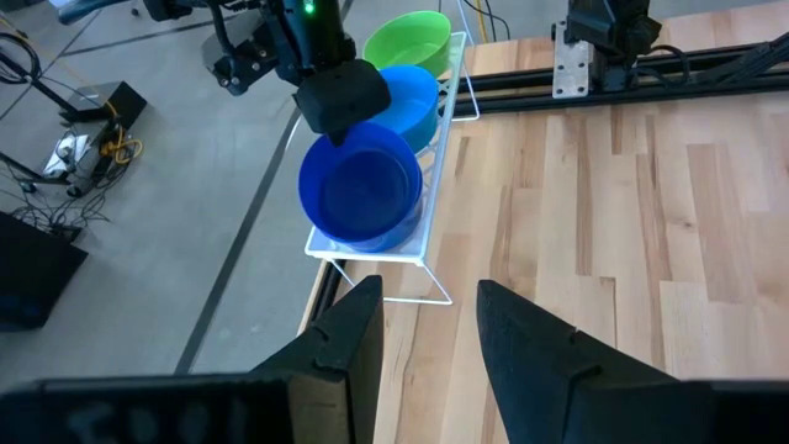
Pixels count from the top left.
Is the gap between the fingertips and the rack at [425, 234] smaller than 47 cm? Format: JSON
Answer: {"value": true}
